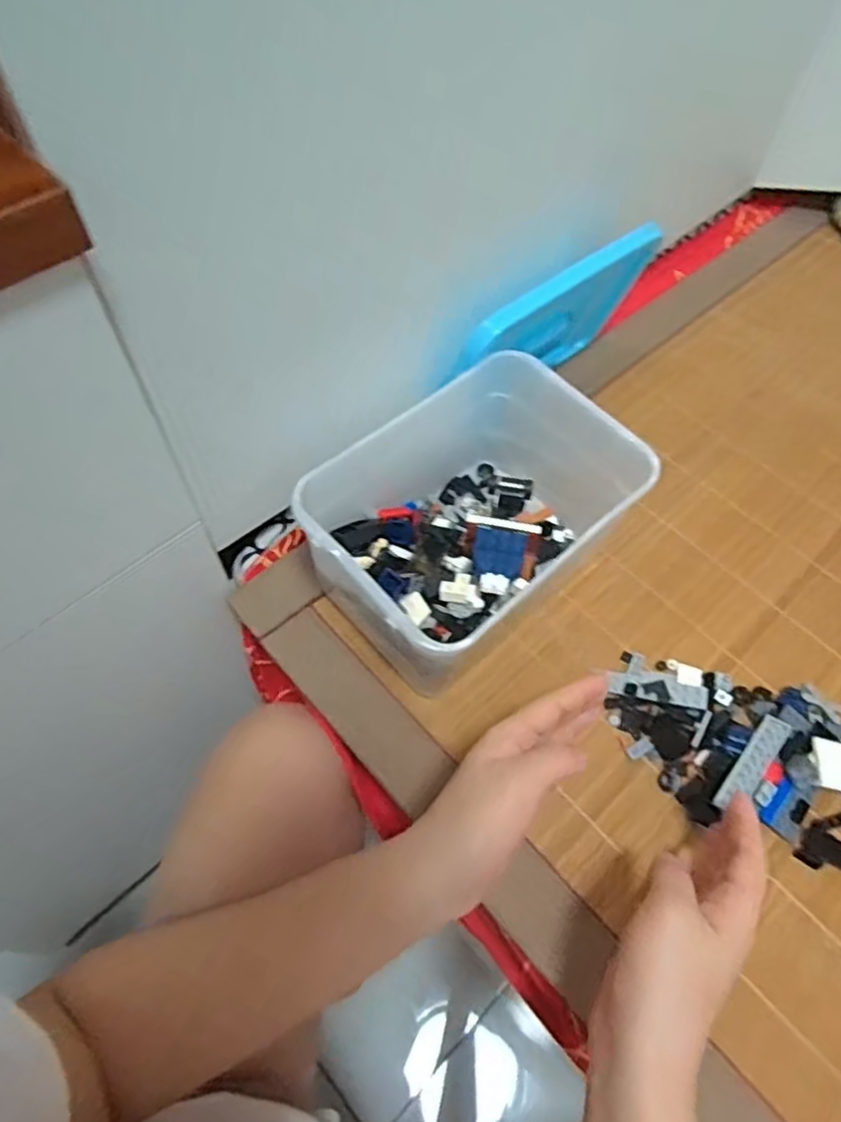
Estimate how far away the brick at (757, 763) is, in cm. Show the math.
Edges: (780, 719), (724, 811)
True size ≈ 7.2 cm
Apparent size = sqrt((780 - 724)^2 + (811 - 719)^2) = 108 px
Focal length ≈ 660 px
Distance from the camera = focal length * true size / apparent size = 660 * 7.2 / 108 = 44.0 cm
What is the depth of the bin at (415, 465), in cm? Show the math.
Edges: (342, 611), (583, 394)
True size ≈ 23.0 cm
Apparent size = sqrt((583 - 342)^2 + (611 - 394)^2) = 324 px
Distance from the camera = focal length * true size / apparent size = 660 * 23.0 / 324 = 46.9 cm
